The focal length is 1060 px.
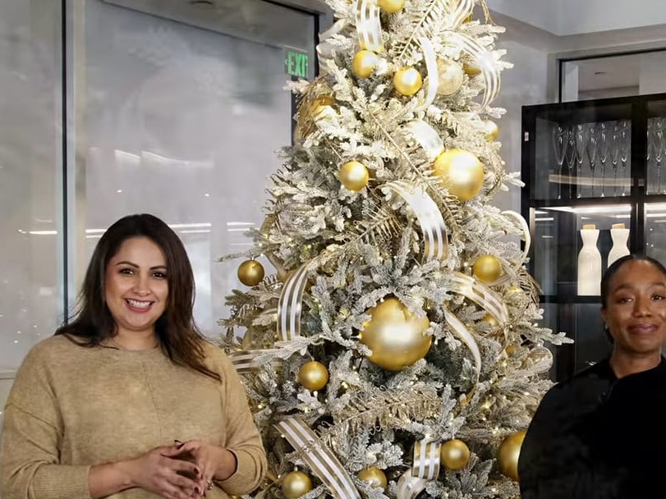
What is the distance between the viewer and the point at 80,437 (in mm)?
1656

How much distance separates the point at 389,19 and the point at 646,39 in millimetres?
649

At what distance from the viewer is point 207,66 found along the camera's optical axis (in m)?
3.79

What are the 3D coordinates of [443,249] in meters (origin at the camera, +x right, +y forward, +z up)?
(0.25, 2.38, 0.00)

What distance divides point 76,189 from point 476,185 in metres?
1.54

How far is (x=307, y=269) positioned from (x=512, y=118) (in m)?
0.70

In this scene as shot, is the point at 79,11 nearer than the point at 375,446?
No

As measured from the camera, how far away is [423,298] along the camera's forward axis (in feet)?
7.72

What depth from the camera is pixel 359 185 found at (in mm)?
2326

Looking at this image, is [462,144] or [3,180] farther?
[3,180]

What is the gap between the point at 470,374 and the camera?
241cm

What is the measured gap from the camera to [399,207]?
2.41m

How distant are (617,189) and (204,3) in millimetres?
1771

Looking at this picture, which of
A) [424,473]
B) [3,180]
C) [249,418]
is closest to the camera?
[249,418]

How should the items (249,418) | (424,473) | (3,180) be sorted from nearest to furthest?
(249,418) → (424,473) → (3,180)

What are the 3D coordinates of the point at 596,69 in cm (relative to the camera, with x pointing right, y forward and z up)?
(66, 265, 45)

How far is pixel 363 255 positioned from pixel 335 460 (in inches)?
18.1

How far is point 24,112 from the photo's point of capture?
3.35m

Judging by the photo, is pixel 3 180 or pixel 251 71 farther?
pixel 251 71

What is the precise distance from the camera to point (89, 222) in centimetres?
344

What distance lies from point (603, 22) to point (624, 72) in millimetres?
155

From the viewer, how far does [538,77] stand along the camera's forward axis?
272cm

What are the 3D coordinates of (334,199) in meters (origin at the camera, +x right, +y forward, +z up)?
(0.00, 2.44, 0.12)
